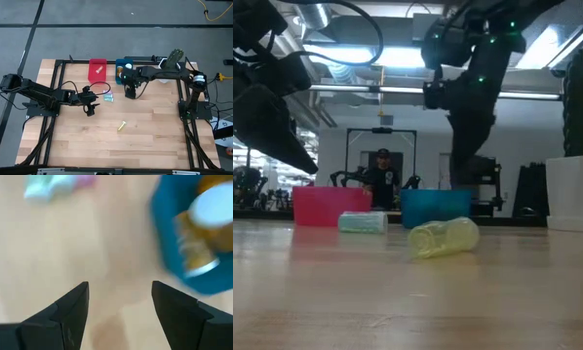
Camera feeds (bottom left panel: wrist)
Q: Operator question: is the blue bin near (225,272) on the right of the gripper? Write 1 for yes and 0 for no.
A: 1
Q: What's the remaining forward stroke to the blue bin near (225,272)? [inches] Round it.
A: Approx. 2 in.
